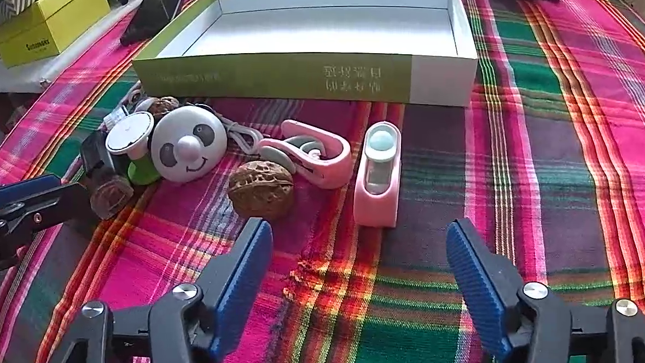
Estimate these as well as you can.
If the picture were rotated 90 degrees clockwise, would the black phone appear below or above the walnut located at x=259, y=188?
above

If the black phone were turned to face the walnut, would it be facing to the right or left in the photo?
right

If the image were displayed upside down on a monitor, which of the black phone or the pink gadget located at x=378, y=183 would a viewer see further down the screen?
the black phone

